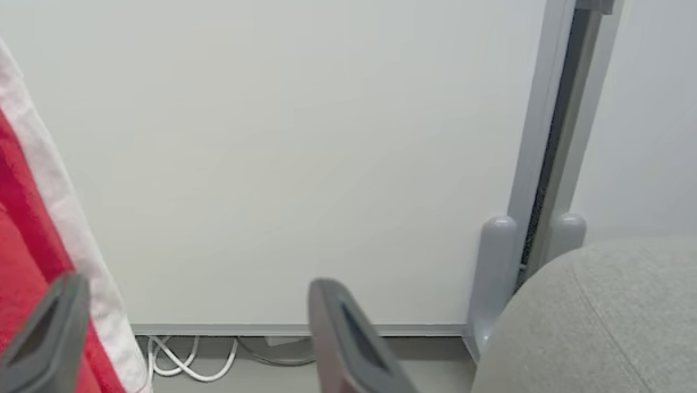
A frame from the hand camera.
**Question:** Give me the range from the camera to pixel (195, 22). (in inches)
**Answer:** 23.6 inches

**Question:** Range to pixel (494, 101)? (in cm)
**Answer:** 67.6 centimetres

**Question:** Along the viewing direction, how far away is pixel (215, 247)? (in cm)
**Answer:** 70.5 centimetres

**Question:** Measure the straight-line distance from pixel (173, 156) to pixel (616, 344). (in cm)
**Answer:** 48.3 centimetres

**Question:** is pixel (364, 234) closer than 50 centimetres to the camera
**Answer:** no

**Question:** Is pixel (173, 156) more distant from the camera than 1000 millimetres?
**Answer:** no

